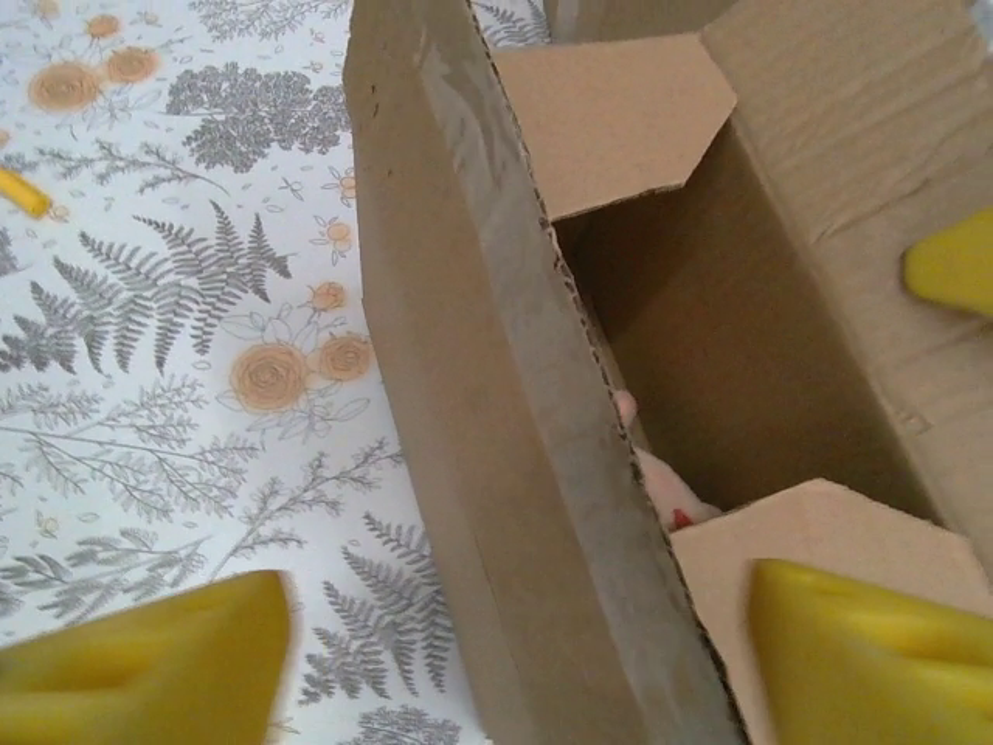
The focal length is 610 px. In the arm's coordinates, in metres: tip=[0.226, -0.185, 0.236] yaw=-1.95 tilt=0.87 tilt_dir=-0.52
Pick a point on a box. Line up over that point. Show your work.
Box: pixel (863, 407)
Spot straight below the gripper: (435, 622)
Gap right in the picture ≈ 0.125 m
Gap up in the picture ≈ 0.059 m
Picture right, in the arm's axes = (cos(yaw), sin(yaw)) = (cos(-1.95), sin(-1.95)) = (-0.370, -0.929)
Picture up, in the arm's axes = (-sin(yaw), cos(yaw)) = (0.929, -0.370)
Move = gap right * picture right + gap up * picture up = 0.125 * (-0.370, -0.929) + 0.059 * (0.929, -0.370) = (0.009, -0.138) m
Target = tip + move = (0.226, -0.185) + (0.009, -0.138) = (0.235, -0.323) m
Length of the move = sqrt(0.009^2 + (-0.138)^2) = 0.138 m
Lined up to begin with (within 0.02 m)? 0.138 >= 0.02, so no
